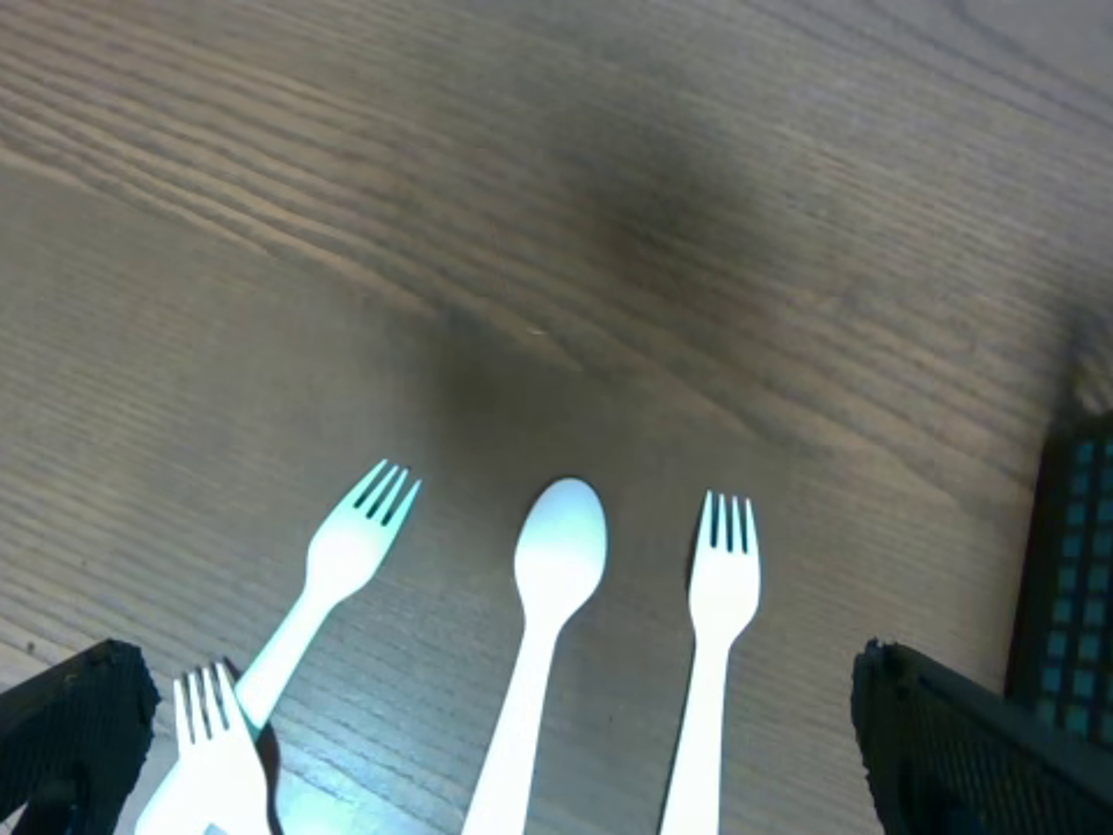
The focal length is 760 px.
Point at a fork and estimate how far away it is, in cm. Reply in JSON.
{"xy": [353, 536], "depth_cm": 27.6}
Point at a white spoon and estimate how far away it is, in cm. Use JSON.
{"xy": [564, 534], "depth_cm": 28.3}
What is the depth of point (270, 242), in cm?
31.2
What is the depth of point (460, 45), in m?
0.337
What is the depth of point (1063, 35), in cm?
35.4
